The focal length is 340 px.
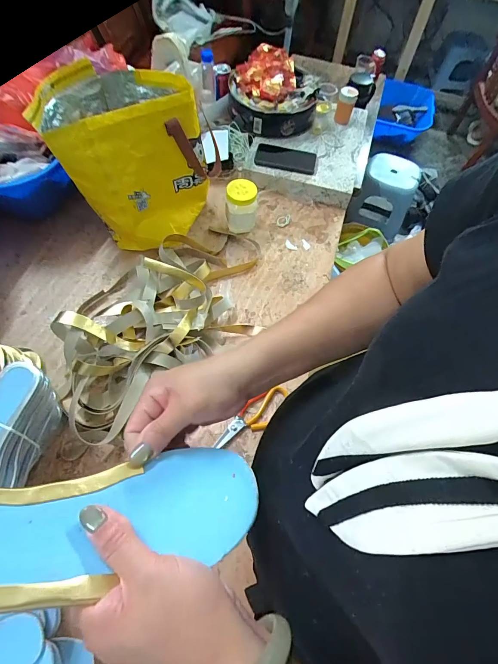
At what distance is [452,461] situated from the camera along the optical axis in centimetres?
13.5

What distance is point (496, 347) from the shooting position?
15.0 centimetres

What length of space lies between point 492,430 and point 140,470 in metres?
0.230

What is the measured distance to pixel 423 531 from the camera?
13.3cm

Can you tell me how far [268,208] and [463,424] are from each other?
86.0cm

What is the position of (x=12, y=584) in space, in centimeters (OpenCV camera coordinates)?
(-12.9, 13.8, 18.7)

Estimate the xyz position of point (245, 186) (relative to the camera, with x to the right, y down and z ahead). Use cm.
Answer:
(-0.8, -33.5, 78.6)

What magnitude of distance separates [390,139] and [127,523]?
2.553m

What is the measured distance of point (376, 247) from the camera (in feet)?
4.825

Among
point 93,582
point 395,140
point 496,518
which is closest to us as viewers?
point 496,518

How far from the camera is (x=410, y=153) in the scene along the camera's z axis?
2282mm

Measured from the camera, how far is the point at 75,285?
2.493 feet

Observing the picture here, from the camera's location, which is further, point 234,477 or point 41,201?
point 41,201

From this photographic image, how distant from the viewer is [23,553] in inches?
7.76

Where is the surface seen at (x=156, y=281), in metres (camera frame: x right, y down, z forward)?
(-0.202, -0.109, 0.745)

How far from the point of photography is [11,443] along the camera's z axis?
0.475 m

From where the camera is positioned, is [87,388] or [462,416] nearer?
[462,416]

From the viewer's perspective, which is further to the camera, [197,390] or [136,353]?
[136,353]

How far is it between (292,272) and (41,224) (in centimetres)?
58.8

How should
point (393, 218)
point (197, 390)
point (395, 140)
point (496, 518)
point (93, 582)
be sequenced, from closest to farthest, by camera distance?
point (496, 518), point (93, 582), point (197, 390), point (393, 218), point (395, 140)

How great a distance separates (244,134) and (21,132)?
0.546m

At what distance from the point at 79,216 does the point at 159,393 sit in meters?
0.688

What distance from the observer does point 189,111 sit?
673 mm
